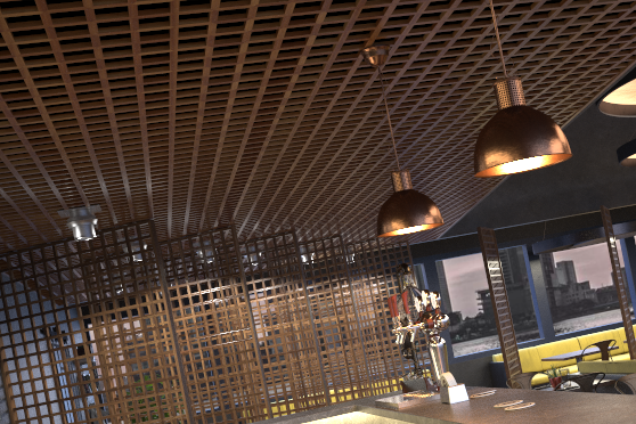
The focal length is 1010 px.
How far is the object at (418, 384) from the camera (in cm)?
431.6
